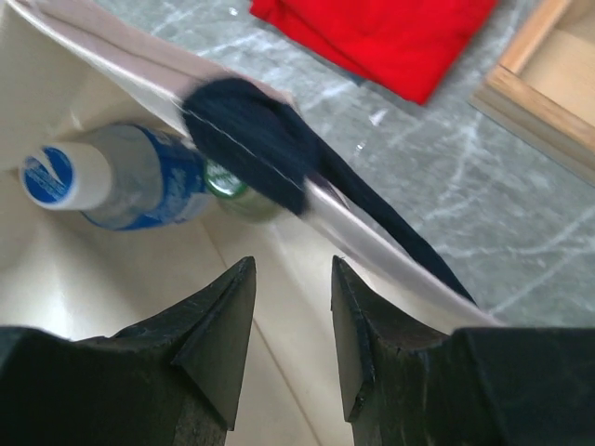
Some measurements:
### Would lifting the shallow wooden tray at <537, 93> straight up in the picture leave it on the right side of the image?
yes

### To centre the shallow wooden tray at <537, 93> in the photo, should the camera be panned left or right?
right

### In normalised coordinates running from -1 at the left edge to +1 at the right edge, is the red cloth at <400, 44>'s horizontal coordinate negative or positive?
positive

